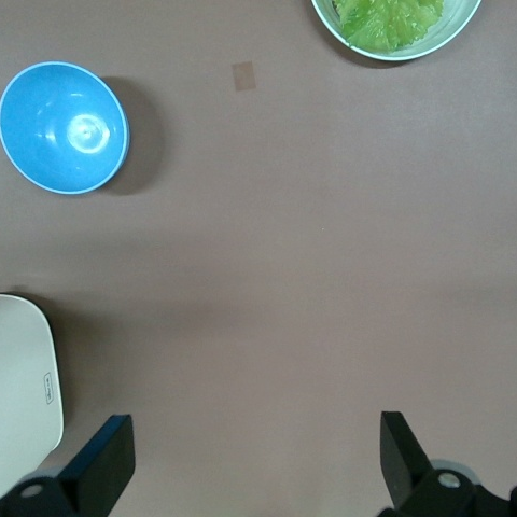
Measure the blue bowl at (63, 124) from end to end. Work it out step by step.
Real span ≈ 13.2 cm
Edges: (20, 170), (105, 85)
Span in pixels = √((105 - 20)² + (170 - 85)²) = 120 px
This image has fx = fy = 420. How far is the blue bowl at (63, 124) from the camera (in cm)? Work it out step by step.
Depth = focal length · real span / span in pixels = 420 · 13.2 / 120 = 46.2 cm
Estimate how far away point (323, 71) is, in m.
0.478
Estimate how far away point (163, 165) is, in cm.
49.9
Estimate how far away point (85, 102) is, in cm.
46.5
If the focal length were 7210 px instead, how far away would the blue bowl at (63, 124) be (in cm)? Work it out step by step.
Depth = focal length · real span / span in pixels = 7210 · 13.2 / 120 = 793.1 cm
